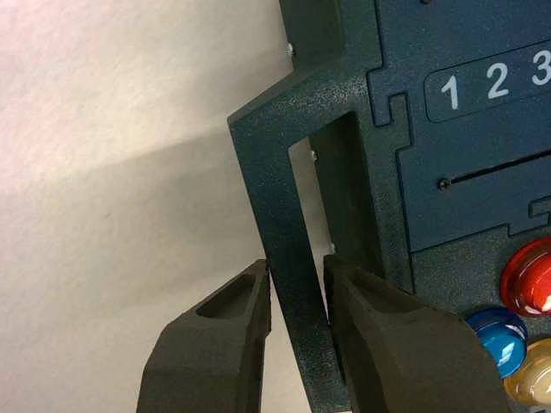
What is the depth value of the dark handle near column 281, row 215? It's roughly 11.4 cm from the lens.
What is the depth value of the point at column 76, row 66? It's roughly 17.2 cm from the lens.
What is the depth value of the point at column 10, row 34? It's roughly 16.4 cm from the lens.
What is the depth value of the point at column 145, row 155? It's roughly 19.0 cm from the lens.
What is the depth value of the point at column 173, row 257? It's roughly 21.1 cm from the lens.
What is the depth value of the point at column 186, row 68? It's roughly 18.0 cm from the lens.
